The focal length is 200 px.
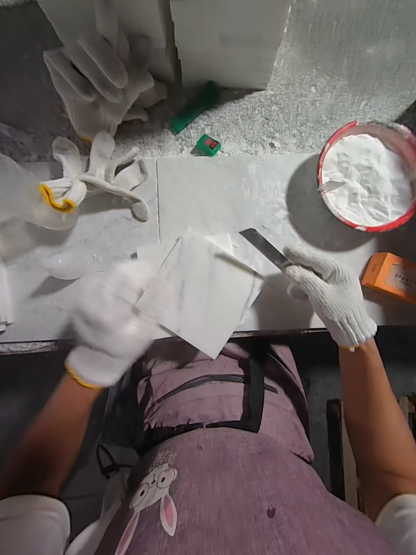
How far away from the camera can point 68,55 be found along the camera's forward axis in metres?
0.26

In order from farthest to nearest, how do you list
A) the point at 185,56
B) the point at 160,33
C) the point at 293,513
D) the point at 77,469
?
the point at 77,469 > the point at 185,56 > the point at 160,33 > the point at 293,513

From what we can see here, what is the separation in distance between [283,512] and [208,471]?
0.238 feet

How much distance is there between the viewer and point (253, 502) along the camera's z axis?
0.565ft

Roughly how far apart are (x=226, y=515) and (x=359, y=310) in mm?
245

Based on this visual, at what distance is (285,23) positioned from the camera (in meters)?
0.26

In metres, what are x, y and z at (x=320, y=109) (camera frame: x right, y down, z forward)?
(0.205, -0.305, 0.356)

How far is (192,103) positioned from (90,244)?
0.31 m

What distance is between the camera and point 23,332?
342 millimetres

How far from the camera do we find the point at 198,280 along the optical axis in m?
0.31

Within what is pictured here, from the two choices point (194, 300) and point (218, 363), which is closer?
point (194, 300)

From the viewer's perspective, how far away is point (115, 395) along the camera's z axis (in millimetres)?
500

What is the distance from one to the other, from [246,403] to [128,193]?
0.38 m

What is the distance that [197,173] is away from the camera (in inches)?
13.36

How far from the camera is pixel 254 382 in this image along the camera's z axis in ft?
1.05

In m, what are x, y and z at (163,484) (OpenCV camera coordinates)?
(-0.044, 0.205, 0.194)

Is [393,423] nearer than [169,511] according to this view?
No

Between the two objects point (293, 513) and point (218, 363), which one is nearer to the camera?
point (293, 513)

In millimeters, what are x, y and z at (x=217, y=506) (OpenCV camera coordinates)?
(8, 199, 170)

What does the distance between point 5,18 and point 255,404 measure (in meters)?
0.78

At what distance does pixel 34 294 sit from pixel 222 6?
497 mm

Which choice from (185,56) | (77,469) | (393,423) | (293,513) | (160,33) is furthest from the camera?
(77,469)

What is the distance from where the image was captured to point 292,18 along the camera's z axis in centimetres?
35.9
